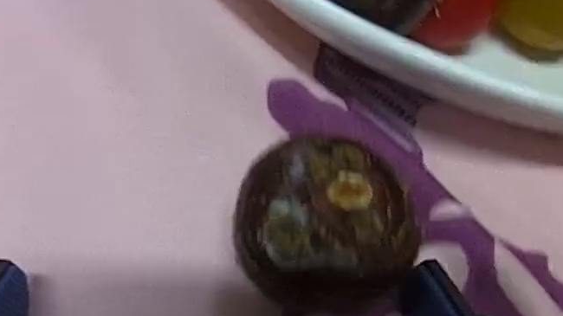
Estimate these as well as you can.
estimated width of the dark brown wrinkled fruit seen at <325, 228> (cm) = 3.9
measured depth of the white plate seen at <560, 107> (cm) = 10.4
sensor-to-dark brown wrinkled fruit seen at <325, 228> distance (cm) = 10.3
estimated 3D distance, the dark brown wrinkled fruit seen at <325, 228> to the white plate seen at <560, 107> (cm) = 6.3
